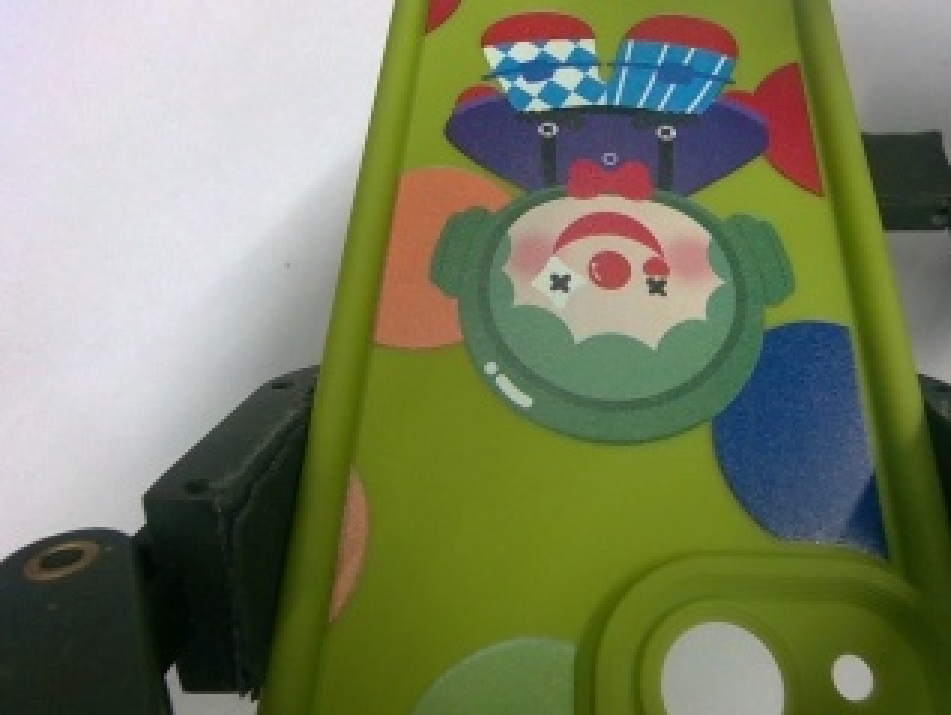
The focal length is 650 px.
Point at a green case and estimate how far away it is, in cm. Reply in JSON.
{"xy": [623, 480], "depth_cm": 7.2}
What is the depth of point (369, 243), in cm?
8.3
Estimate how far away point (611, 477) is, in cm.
7.2
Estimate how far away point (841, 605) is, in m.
0.066
